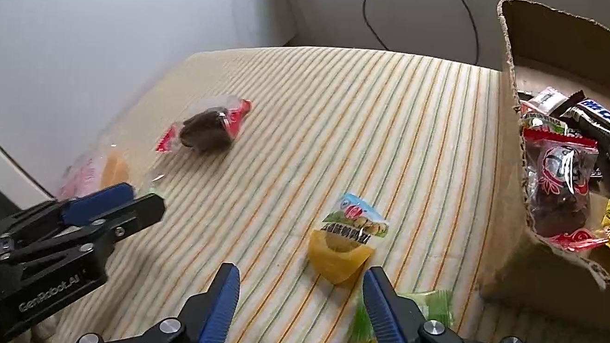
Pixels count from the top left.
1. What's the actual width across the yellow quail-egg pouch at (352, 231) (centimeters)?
Approximately 4.2 cm.
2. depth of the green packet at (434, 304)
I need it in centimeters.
Approximately 11.5 cm.
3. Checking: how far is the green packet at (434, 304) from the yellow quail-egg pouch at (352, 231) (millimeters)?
Approximately 53 mm.
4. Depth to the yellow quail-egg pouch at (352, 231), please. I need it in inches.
Approximately 5.2 in.
